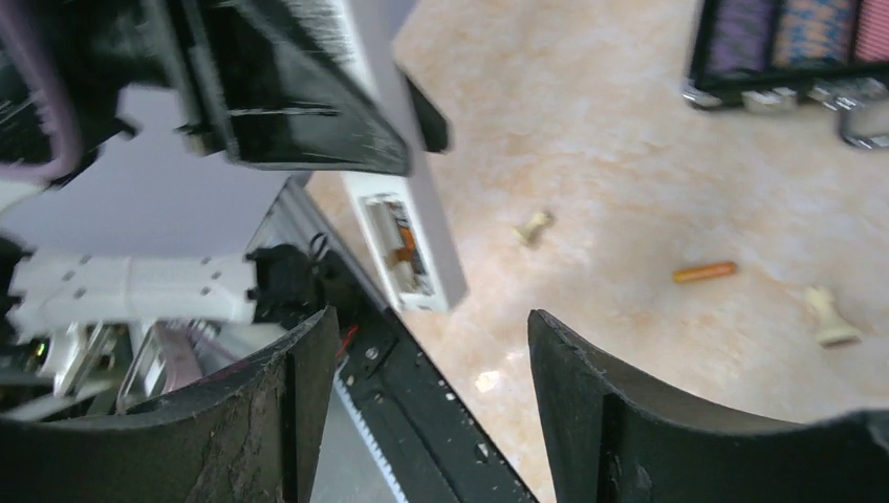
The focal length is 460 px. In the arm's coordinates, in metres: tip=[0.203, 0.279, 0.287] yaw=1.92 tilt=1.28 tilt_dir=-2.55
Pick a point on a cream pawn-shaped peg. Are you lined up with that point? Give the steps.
Cream pawn-shaped peg: at (838, 332)
Spot straight below the gripper: (652, 370)
Offset right in the image ≈ 0.119 m
Offset up in the image ≈ 0.018 m
Image right, in the arm's axes = (cos(yaw), sin(yaw)) = (cos(1.92), sin(1.92)) = (-0.342, 0.940)
Image up, in the arm's axes = (-sin(yaw), cos(yaw)) = (-0.940, -0.342)
Move = offset right × image right + offset up × image up = 0.119 × (-0.342, 0.940) + 0.018 × (-0.940, -0.342) = (-0.058, 0.106) m
Target = tip + move = (0.203, 0.279) + (-0.058, 0.106) = (0.145, 0.385) m
Distance to move = √((-0.058)² + 0.106²) = 0.121 m
Lined up (within 0.02 m)? 0.121 ≥ 0.02, so no
